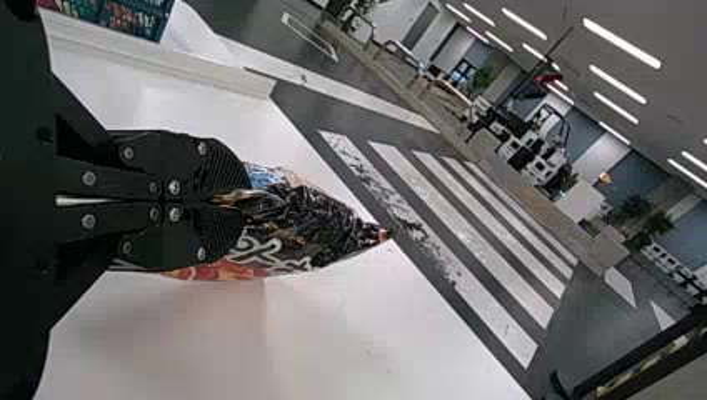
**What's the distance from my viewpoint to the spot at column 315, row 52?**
547.7 centimetres.

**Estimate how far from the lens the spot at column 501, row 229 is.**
414.6 centimetres.

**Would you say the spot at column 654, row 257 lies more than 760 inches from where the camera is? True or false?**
False.

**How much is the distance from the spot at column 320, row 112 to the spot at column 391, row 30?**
918.1 centimetres.

